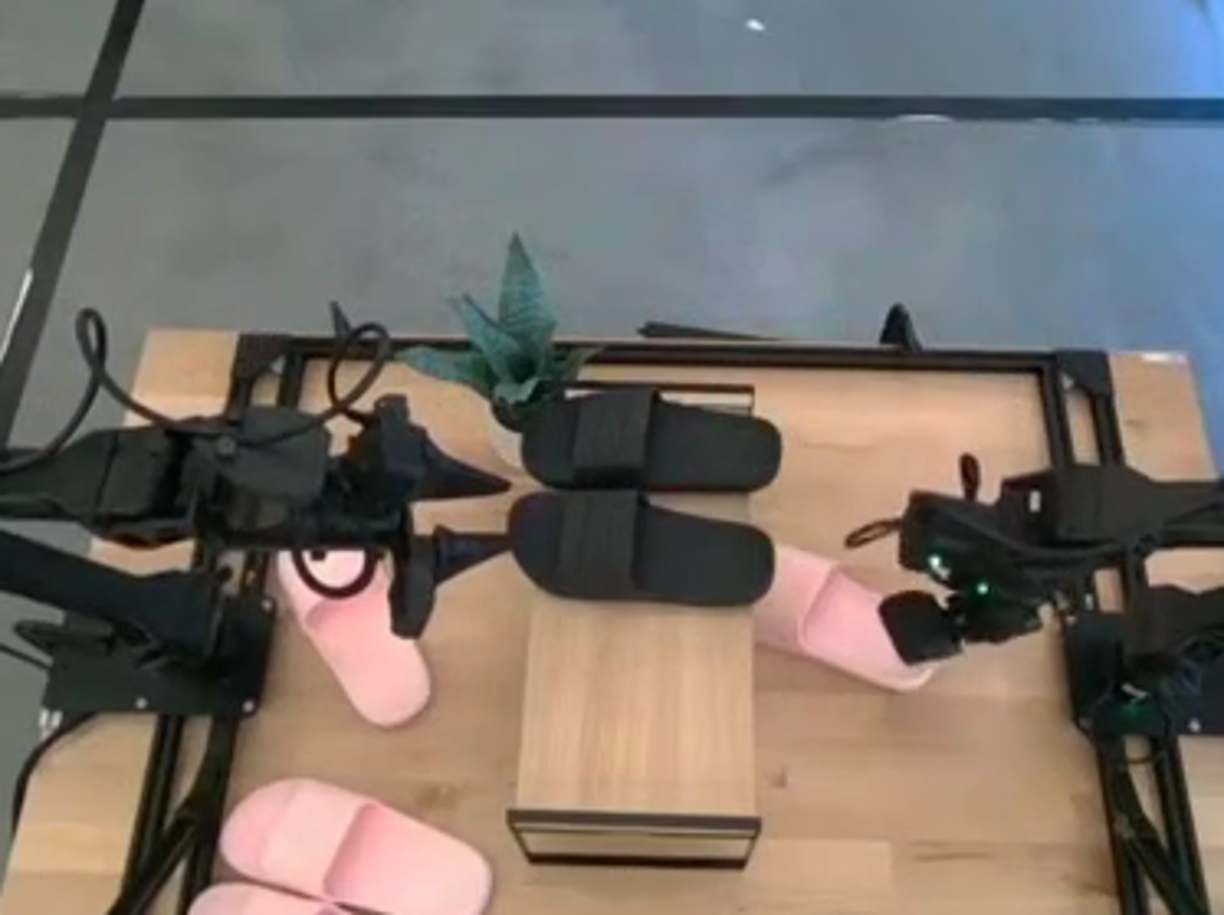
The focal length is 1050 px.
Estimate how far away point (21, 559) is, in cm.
82.4
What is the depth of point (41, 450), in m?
0.68
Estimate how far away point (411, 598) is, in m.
0.68
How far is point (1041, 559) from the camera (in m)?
0.76
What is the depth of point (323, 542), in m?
0.71
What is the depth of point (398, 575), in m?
0.69
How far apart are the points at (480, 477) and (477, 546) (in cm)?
6.5
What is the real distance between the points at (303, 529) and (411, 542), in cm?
7.1
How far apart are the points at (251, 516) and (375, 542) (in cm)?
9.5
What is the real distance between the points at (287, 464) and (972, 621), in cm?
57.7
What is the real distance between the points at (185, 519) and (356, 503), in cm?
10.5
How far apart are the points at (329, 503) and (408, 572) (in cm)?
7.1
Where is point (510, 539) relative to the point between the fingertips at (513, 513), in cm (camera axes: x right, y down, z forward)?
0.1, 1.9, -2.4
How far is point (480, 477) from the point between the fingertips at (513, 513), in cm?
3.6
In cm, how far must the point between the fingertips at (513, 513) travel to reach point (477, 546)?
5.4
